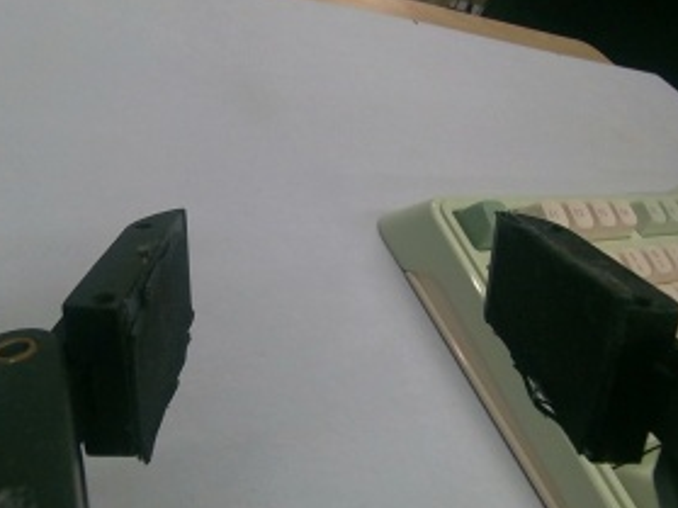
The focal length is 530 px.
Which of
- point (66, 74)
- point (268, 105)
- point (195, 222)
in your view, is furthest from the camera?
point (268, 105)

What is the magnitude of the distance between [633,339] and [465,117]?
0.997 ft

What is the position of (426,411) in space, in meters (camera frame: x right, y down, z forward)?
(0.029, 0.054, 0.185)

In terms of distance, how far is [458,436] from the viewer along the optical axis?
7.25 inches

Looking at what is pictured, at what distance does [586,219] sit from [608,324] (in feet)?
0.604

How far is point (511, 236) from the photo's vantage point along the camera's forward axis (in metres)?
0.105

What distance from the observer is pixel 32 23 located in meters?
0.226

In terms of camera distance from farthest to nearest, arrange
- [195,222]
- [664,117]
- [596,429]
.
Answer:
1. [664,117]
2. [195,222]
3. [596,429]

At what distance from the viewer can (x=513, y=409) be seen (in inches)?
7.41

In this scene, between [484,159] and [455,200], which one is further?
[484,159]

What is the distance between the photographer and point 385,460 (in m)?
0.166

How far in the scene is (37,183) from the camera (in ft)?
0.564

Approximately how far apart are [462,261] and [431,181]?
0.092 meters

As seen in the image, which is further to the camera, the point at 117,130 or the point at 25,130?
the point at 117,130

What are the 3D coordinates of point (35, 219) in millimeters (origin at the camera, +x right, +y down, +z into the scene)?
(-99, -11, 162)

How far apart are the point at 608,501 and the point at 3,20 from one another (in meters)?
0.295

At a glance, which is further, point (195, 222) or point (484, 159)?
point (484, 159)

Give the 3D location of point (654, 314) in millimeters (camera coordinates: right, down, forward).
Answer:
(42, 8, 75)

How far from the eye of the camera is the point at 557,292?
0.297 feet

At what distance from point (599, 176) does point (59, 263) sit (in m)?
0.361

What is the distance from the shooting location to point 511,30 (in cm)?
62.5

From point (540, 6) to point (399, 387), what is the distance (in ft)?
5.030

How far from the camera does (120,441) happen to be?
0.238ft
